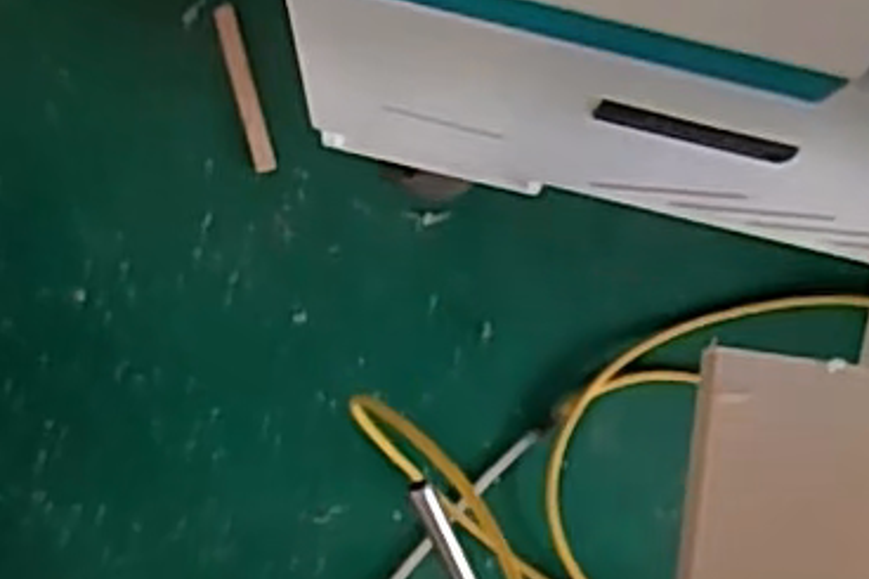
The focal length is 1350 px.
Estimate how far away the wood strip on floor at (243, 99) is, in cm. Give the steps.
Opposite edges: (220, 4), (267, 173)
Physical span ≈ 17.0 cm
Span in pixels = √((267 − 220)² + (173 − 4)²) = 175 px
Depth = focal length × physical span / span in pixels = 1350 × 17.0 / 175 = 131.1 cm
